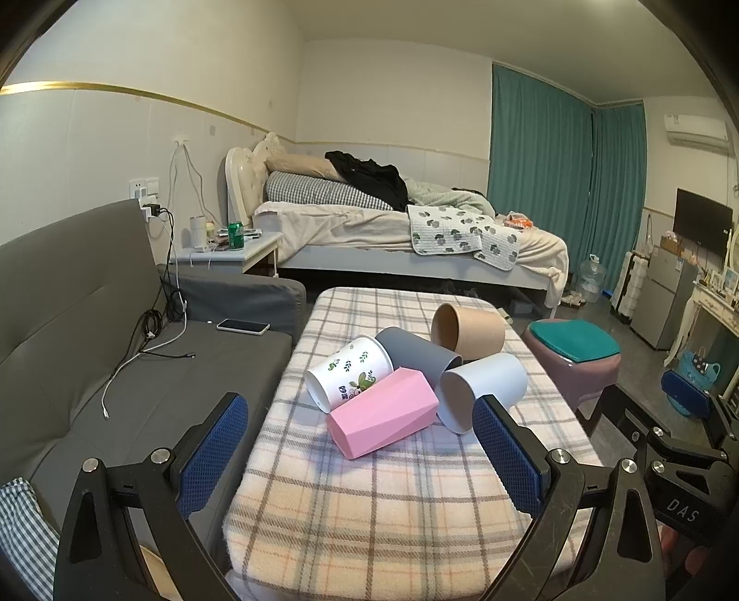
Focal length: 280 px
> Looking at this photo, what's the depth of the point at column 313, row 280? Use a full sentence.
The point at column 313, row 280 appears at a camera distance of 1.79 metres.
> For the point at column 524, row 196 and the point at column 388, row 509, how much farther from the camera is the first? Use a full sentence.
Taking the point at column 388, row 509 as the reference, the point at column 524, row 196 is farther away by 2.47 metres.
> What's the additional depth of the point at column 491, row 187 compared with the point at column 324, row 286? Use a full sentence.
The depth of the point at column 491, row 187 minus the depth of the point at column 324, row 286 comes out to 0.86 metres.
> The point at column 562, row 207 is further than the point at column 502, row 266 by how much? Use a full sentence.
The difference in camera distance, the point at column 562, row 207 minus the point at column 502, row 266, is 1.17 metres.
> Judging from the image, how far is the point at column 313, row 280 from the point at column 562, row 207? Use a full sentence.
distance from the point at column 313, row 280 to the point at column 562, row 207 is roughly 3.13 metres
> distance from the point at column 324, row 286 to the point at column 388, row 509? Use a full sentence.
A straight line from the point at column 324, row 286 to the point at column 388, row 509 would be 1.66 metres long.
